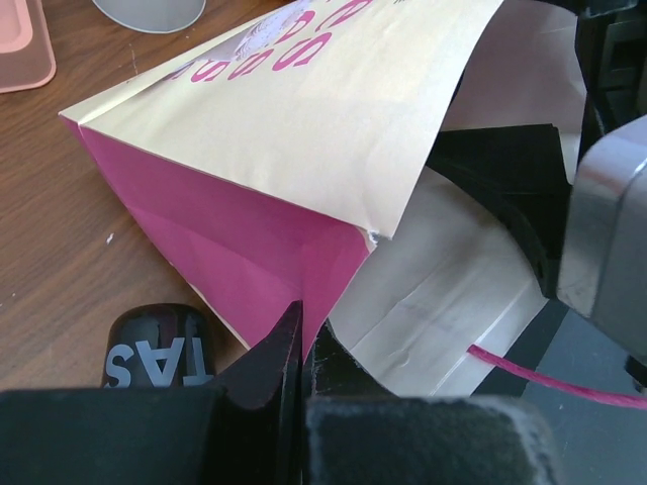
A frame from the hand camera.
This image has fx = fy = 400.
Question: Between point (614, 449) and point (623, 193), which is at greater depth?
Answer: point (614, 449)

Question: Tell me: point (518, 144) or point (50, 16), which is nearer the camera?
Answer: point (518, 144)

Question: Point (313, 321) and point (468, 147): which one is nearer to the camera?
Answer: point (313, 321)

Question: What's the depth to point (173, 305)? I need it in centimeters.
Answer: ~26.9 centimeters

